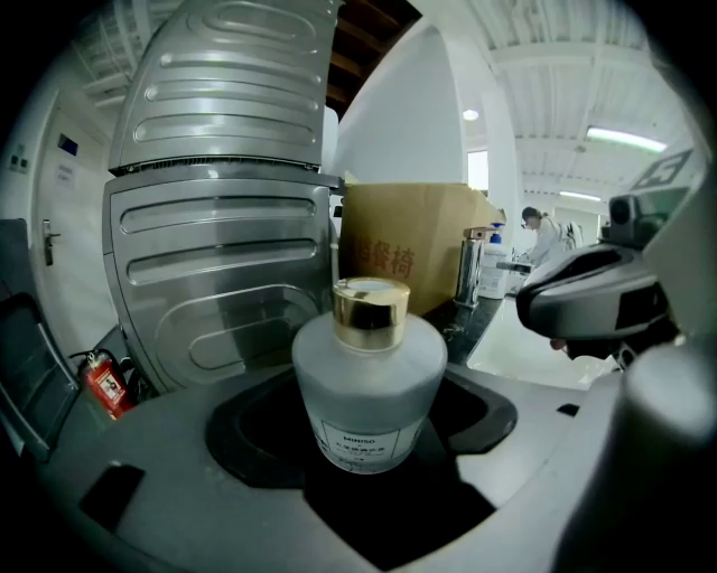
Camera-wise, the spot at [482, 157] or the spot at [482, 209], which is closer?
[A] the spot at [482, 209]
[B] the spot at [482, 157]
[A]
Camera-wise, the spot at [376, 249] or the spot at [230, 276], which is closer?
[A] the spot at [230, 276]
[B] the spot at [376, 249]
[A]
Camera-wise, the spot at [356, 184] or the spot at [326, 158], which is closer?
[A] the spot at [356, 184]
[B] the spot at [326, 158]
[A]
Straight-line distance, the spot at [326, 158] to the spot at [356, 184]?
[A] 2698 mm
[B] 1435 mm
[B]
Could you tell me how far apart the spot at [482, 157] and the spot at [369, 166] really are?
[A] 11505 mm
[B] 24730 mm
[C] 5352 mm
[C]
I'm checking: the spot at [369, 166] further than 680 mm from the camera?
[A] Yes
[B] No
[A]
